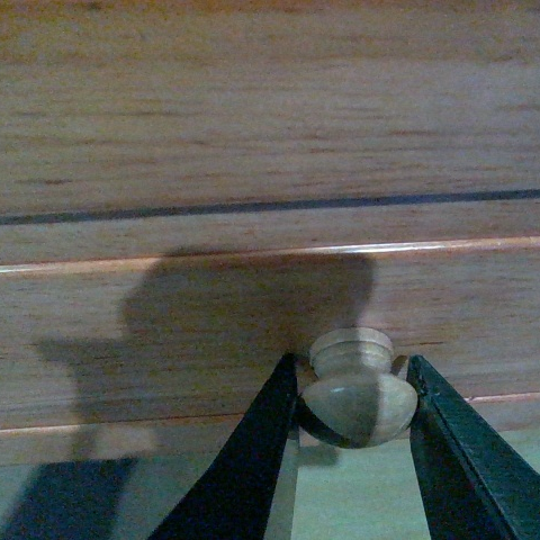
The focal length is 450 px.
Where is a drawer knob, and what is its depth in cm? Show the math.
Position in the image: (357, 398)
Endpoints: (346, 329), (369, 445)
Size in the image = sqrt((369 - 346)^2 + (445 - 329)^2) = 118 px
Physical size: about 2.3 cm
Depth = focal length * physical size / size in the image = 450 * 2.3 / 118 = 8.8 cm
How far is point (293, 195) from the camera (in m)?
0.068
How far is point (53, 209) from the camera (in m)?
0.066
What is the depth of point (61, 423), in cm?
12.0
